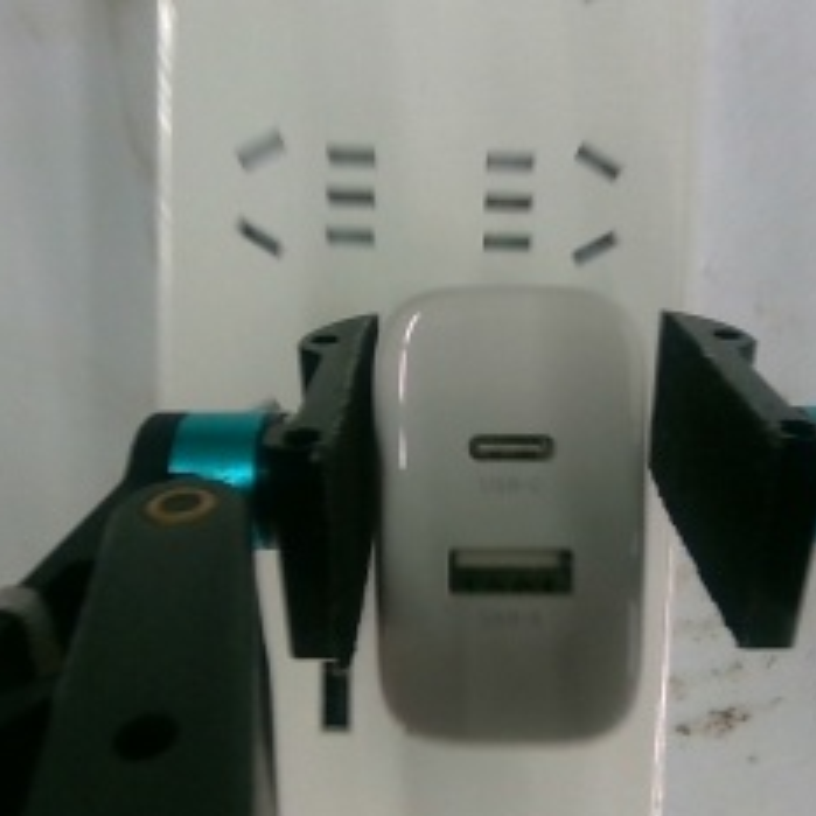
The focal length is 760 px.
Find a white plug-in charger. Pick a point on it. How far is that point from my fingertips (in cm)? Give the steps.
Where the fingertips would meet: pixel (518, 464), depth ≈ 11.2 cm
White plug-in charger: pixel (506, 358), depth ≈ 8.5 cm
Forward = object depth - fingertip depth = 8.5 - 11.2 = -2.7 cm
Right of the fingertips ≈ -0.3 cm
Down from the fingertips ≈ -1.3 cm
Total distance = sqrt(forward^2 + right^2 + down^2) = sqrt((-2.7)^2 + (-0.3)^2 + (-1.3)^2) = 3.0 cm
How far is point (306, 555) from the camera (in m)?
0.079
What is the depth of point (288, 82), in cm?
12.0
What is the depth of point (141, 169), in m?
0.149
